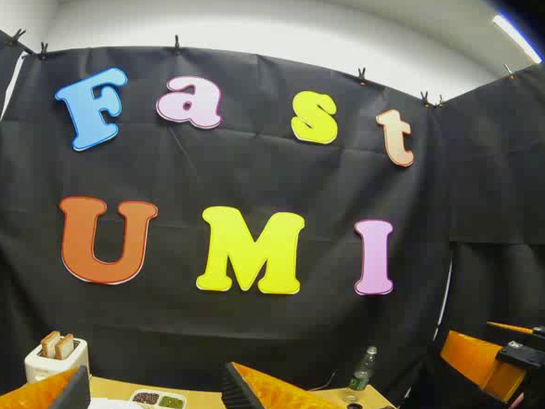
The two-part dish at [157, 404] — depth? 21.7in
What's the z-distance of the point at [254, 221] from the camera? 36.1in
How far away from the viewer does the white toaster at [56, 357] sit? 17.4in
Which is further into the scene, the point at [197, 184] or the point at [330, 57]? The point at [330, 57]
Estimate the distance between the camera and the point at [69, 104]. 30.4in
